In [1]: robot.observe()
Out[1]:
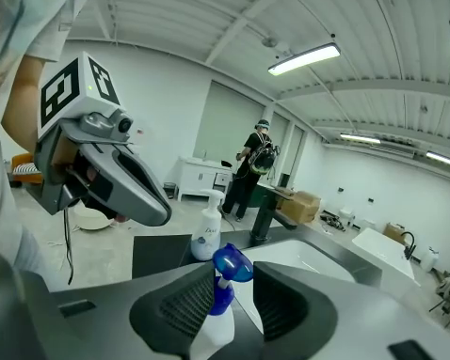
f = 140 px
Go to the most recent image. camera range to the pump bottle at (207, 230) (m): 0.31
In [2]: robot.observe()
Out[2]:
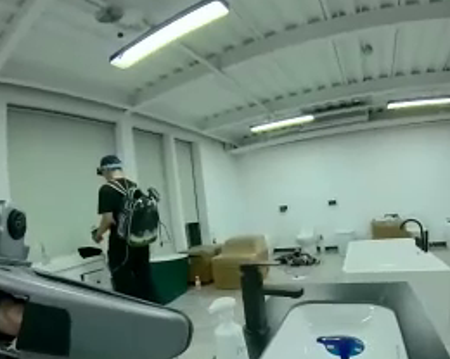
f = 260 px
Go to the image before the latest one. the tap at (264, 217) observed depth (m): 0.48
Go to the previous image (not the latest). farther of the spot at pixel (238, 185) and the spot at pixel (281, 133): spot at pixel (281, 133)
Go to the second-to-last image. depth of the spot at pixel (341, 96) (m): 2.27
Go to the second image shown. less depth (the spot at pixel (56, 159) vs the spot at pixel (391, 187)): spot at pixel (56, 159)
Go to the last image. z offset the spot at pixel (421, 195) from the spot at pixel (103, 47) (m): 1.68
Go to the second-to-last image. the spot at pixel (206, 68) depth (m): 2.72
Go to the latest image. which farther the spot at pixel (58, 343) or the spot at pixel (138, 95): spot at pixel (138, 95)
